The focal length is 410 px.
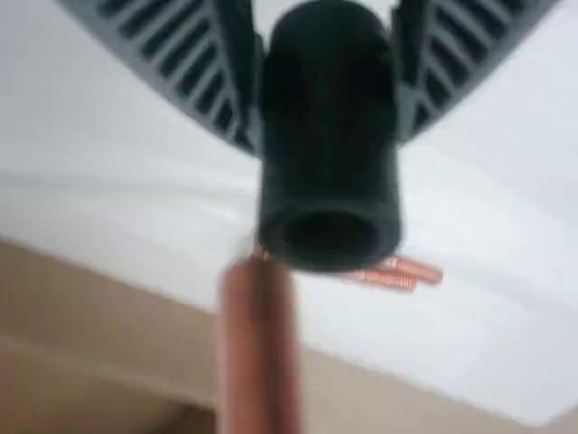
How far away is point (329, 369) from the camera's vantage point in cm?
25.9

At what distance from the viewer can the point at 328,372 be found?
0.845 ft

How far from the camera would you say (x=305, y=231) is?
12.4 cm

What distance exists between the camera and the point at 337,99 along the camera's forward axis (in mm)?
112

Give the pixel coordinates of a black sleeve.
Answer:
(330,154)

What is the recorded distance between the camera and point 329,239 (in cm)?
12.5
